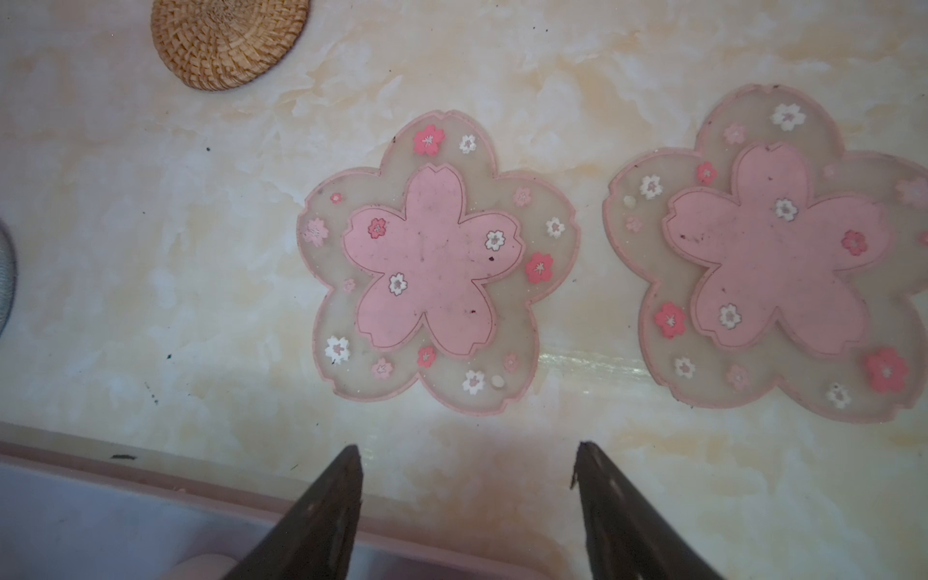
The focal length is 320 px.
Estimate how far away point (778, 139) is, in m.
0.165
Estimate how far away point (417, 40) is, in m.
0.195
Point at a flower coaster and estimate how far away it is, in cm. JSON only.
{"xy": [771, 230], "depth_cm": 15.9}
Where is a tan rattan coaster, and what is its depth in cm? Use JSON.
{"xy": [220, 41], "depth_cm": 20.5}
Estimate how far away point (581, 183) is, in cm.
17.3
